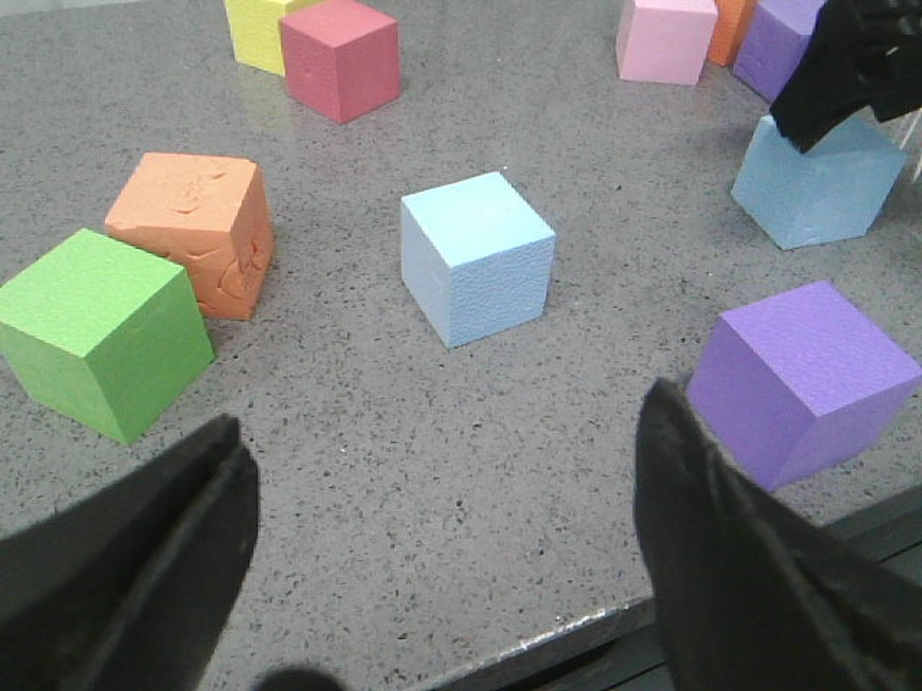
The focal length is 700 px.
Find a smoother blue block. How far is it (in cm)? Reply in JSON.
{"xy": [821, 195], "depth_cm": 41.1}
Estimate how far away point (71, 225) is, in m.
0.425
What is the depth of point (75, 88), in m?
0.535
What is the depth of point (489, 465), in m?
0.321
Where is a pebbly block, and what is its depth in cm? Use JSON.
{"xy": [798, 385], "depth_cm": 28.3}
